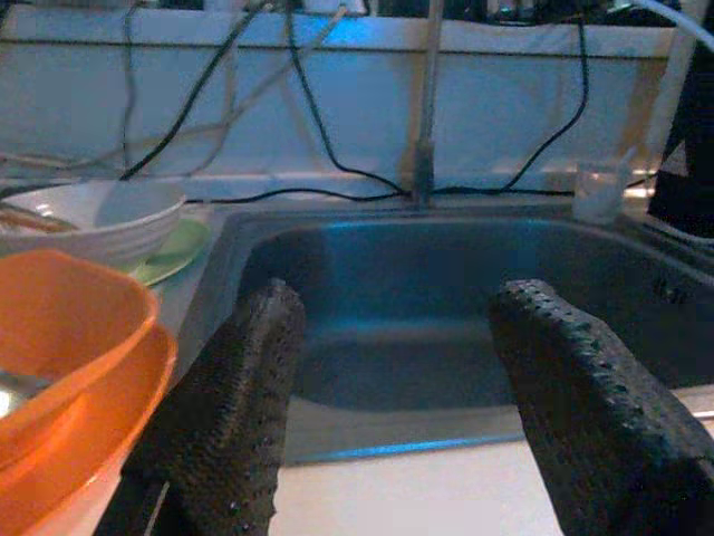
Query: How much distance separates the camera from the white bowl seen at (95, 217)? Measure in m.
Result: 0.445m
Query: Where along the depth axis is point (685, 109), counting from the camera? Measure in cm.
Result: 54.8cm
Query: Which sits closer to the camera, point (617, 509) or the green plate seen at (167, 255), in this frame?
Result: point (617, 509)
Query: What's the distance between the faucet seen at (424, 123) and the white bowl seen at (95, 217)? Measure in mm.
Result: 401mm
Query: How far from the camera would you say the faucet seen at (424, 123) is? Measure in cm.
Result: 59.2cm
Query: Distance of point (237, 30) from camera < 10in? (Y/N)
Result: N
